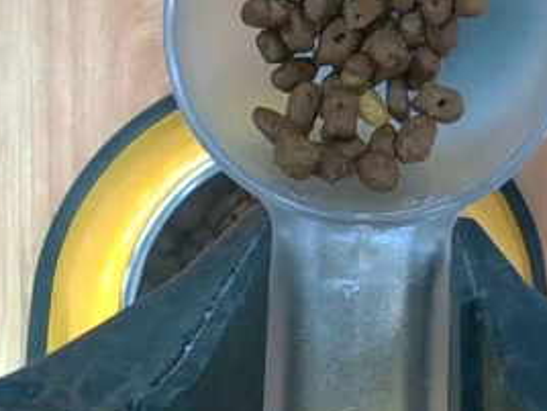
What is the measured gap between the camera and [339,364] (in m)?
0.132

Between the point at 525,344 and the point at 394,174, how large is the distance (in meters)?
0.047

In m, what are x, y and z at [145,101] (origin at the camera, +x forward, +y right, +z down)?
(0.389, -0.054, -0.046)

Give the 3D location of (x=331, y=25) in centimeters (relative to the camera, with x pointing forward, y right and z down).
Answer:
(12.8, 0.9, -2.7)

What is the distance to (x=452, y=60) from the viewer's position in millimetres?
135

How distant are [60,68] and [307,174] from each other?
0.921 ft

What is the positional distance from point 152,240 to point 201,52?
0.695 feet

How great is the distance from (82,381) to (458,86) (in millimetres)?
77

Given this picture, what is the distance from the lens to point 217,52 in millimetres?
133

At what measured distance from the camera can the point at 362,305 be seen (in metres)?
0.132

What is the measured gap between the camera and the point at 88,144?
1.273 ft

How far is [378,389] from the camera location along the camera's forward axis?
131mm

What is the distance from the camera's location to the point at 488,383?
7.6 centimetres

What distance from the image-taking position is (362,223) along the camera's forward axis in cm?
13.1

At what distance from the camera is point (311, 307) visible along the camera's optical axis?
133 mm

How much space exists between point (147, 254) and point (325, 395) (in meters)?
0.215

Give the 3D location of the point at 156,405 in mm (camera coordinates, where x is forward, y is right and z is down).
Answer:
(73, -9, 16)
